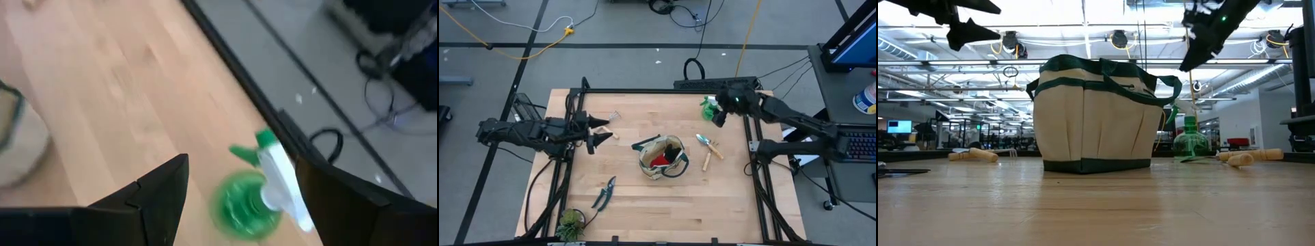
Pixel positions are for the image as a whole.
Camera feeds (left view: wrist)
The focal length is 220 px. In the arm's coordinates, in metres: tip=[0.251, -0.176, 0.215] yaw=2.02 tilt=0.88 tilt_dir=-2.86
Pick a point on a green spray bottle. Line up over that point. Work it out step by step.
Green spray bottle: pixel (263, 191)
Spot straight below the gripper: (195, 215)
Gap right in the picture ≈ 0.056 m
Gap up in the picture ≈ 0.011 m
Picture right, in the arm's axes = (cos(yaw), sin(yaw)) = (cos(2.02), sin(2.02)) = (-0.434, 0.901)
Picture up, in the arm's axes = (-sin(yaw), cos(yaw)) = (-0.901, -0.434)
Move = gap right × picture right + gap up × picture up = 0.056 × (-0.434, 0.901) + 0.011 × (-0.901, -0.434) = (-0.034, 0.046) m
New position = tip + move = (0.251, -0.176) + (-0.034, 0.046) = (0.217, -0.130) m
Distance to move = √((-0.034)² + 0.046²) = 0.057 m
Lined up before the move (within 0.02 m)? 0.057 ≥ 0.02, so no
